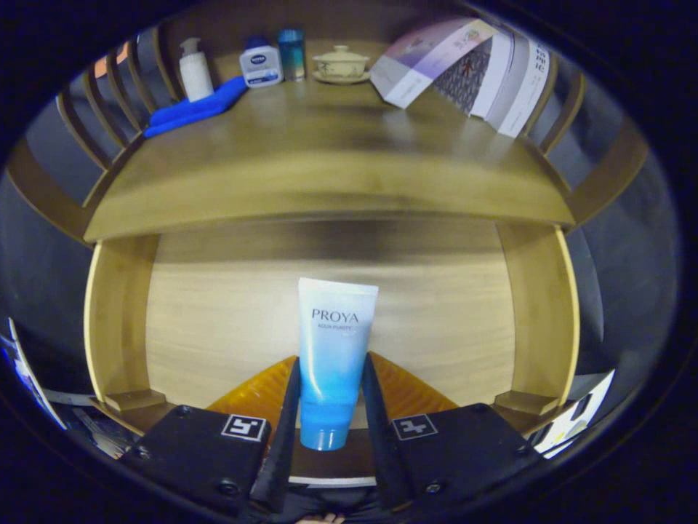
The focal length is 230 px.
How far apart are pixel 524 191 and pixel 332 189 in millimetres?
185

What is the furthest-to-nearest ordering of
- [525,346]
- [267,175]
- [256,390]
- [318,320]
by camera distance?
[525,346] > [267,175] > [318,320] > [256,390]

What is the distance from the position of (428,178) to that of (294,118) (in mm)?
156

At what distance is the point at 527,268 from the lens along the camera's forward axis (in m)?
0.220

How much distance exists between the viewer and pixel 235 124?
0.637 ft

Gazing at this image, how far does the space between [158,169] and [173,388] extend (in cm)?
28.5

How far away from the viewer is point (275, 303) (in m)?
0.228

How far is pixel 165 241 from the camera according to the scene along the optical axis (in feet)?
0.808

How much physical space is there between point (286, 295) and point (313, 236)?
3.14 inches

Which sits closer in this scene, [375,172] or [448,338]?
[375,172]

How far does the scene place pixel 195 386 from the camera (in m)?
0.180

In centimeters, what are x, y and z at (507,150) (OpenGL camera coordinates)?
(19.1, 15.2, -19.6)

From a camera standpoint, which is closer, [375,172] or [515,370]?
[375,172]

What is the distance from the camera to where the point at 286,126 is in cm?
18.8

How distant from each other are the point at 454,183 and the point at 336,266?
0.491 feet

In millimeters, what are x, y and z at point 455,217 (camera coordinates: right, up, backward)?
(76, 37, -152)

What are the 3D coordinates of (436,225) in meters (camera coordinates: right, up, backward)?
(0.108, 0.052, -0.271)

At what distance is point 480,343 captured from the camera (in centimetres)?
21.8

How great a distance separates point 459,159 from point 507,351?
0.824 feet

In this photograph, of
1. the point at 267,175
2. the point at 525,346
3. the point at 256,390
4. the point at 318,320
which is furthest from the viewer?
the point at 525,346

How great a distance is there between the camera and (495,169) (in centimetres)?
17.6

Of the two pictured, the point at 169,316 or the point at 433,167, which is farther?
the point at 169,316

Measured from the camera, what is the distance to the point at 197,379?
0.184m
